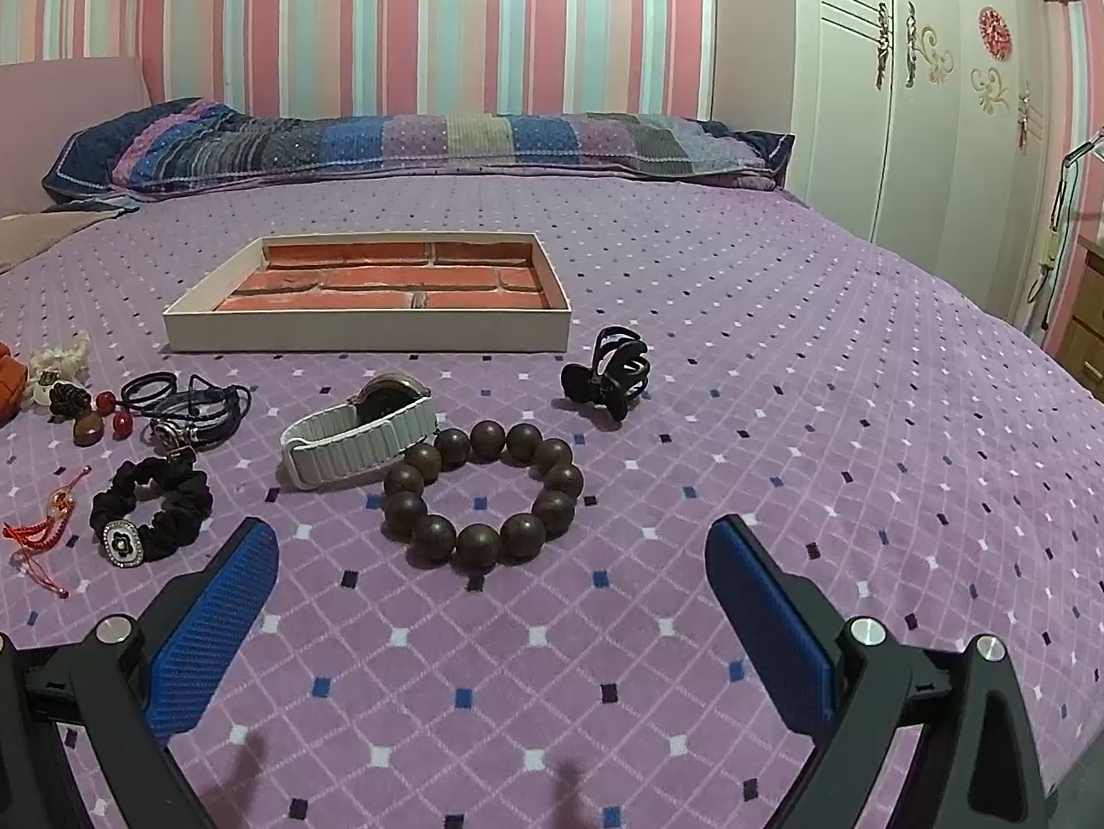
1. If you covered the half of the photo that doesn't show the white watch, which half would stay visible, left or right?
Left.
2. Suppose the planner flips the frame vertically. Which side, right or left, holds the white watch?
Left.
